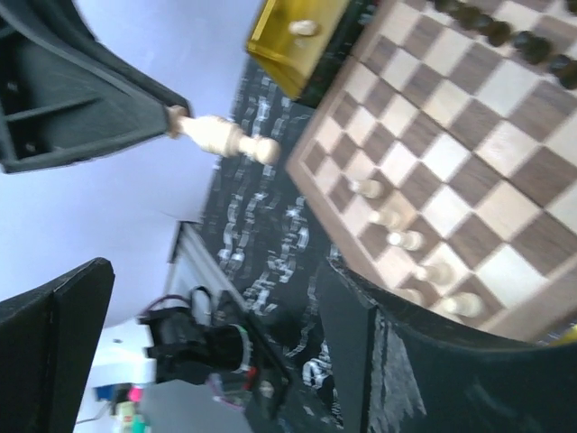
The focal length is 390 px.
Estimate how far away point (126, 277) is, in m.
0.794
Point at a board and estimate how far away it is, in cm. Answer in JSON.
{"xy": [450, 122], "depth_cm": 29.3}
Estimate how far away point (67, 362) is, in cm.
10.7
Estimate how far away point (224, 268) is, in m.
0.634
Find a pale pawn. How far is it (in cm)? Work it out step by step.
Pixel: (216, 134)
Edges: (171, 122), (279, 153)
Size in pixels = √((279 - 171)² + (153 - 122)²) = 112 px
Real size ≈ 5.1 cm
Depth = focal length · real size / size in pixels = 390 · 5.1 / 112 = 17.8 cm
